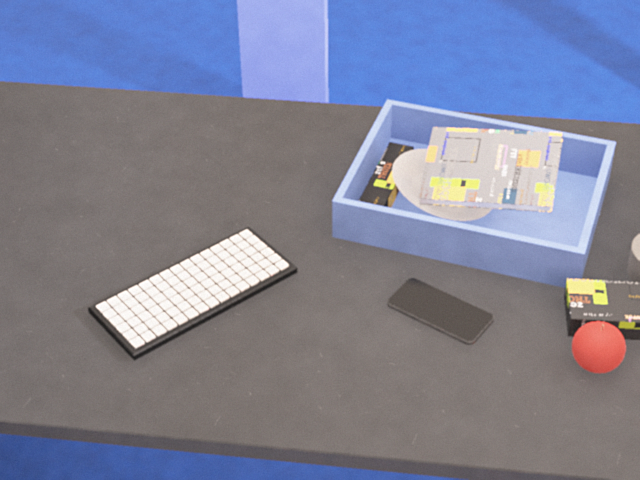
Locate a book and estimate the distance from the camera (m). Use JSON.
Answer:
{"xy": [491, 169], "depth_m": 1.967}

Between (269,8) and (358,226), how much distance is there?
1.427 metres

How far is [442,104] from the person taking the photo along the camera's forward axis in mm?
3606

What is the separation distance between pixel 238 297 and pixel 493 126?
56.0 centimetres

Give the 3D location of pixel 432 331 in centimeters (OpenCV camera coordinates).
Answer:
(16.7, 13.6, 182.1)

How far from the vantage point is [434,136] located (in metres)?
2.029

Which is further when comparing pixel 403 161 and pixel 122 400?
pixel 403 161

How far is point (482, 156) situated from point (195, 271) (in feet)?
1.641

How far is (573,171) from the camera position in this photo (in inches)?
82.71

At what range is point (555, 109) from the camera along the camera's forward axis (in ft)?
11.746

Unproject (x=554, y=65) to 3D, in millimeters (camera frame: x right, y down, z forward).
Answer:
(721, -536, 3759)

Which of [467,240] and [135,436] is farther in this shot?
[467,240]

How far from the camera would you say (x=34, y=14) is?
13.205 feet

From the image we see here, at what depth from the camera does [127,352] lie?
5.865 ft

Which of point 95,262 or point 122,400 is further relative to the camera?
point 95,262

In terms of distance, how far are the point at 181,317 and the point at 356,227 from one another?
326 millimetres

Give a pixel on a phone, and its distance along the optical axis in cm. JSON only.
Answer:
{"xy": [440, 311], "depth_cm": 184.1}

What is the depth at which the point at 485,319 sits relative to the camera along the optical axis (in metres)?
1.827

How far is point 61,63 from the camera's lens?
3.797 m
